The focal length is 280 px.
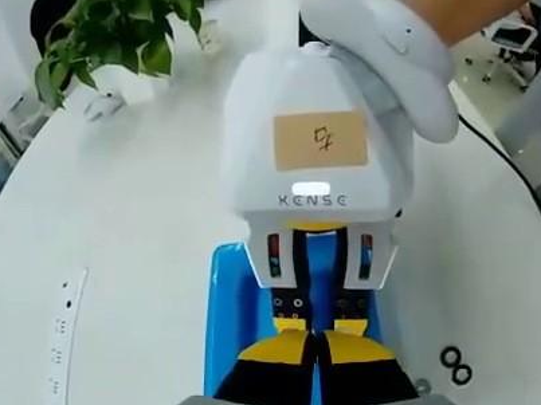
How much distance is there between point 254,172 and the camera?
80 mm

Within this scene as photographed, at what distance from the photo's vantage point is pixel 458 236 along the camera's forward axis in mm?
235

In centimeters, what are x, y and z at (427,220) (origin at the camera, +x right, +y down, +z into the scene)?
(15.8, 1.9, 25.5)

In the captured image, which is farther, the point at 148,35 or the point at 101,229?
the point at 148,35

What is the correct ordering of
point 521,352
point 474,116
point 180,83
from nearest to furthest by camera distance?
point 521,352, point 474,116, point 180,83

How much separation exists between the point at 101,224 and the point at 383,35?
40.9cm

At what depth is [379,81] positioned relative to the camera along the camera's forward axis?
0.071 meters

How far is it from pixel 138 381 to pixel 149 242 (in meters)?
0.161

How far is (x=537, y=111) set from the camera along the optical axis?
23.7 cm

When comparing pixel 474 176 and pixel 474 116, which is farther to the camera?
pixel 474 116

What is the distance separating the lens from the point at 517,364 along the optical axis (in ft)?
0.471

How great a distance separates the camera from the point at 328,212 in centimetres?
7.7

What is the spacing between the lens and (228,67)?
1.856ft

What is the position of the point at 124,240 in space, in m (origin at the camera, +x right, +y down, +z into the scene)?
(-0.189, 0.048, 0.328)

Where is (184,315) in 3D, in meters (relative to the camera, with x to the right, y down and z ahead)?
(-0.086, 0.108, 0.252)

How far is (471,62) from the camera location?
172.9cm

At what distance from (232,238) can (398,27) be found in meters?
0.262

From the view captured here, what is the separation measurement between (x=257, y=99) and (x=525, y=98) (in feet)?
1.297

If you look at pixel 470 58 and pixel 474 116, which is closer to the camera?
pixel 474 116

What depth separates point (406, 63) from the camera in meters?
0.061

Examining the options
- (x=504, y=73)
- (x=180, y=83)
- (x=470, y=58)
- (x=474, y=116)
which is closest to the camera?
(x=474, y=116)

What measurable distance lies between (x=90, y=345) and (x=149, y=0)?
47.8 cm

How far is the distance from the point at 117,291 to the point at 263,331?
182mm
